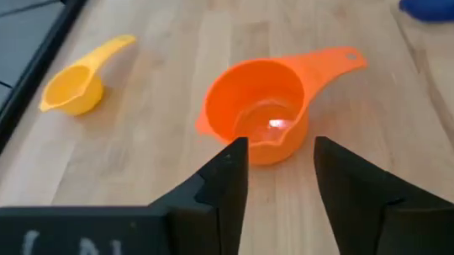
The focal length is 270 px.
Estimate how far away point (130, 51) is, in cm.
38.5
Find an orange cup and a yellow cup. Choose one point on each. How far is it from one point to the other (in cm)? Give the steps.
Orange cup: pixel (261, 93), depth ≈ 26.0 cm
Yellow cup: pixel (73, 90), depth ≈ 34.2 cm
Difference across the image ≈ 23.7 cm
Depth difference = 34.2 - 26.0 = 8.2 cm
Distance = √(difference across the image² + depth difference²) = √(23.7² + 8.2²) = 25.1 cm
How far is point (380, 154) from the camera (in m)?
0.22
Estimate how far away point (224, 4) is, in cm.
38.9
